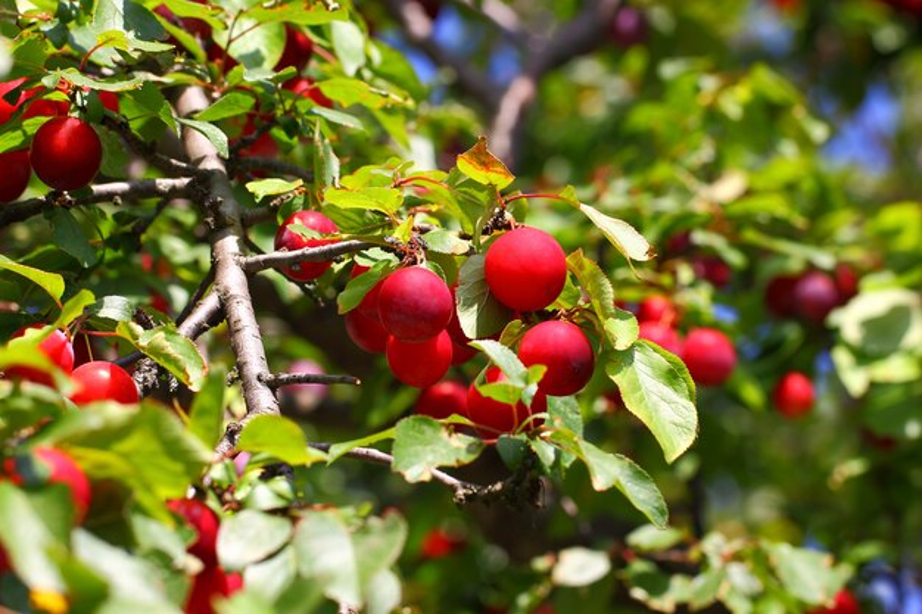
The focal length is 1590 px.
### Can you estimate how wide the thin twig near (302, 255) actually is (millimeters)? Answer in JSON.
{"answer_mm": 4}

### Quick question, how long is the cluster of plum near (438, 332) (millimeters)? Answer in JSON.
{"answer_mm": 117}

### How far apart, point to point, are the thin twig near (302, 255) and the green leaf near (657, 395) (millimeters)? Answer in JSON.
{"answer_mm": 135}

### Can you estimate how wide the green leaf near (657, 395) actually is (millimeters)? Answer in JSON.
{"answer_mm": 24}

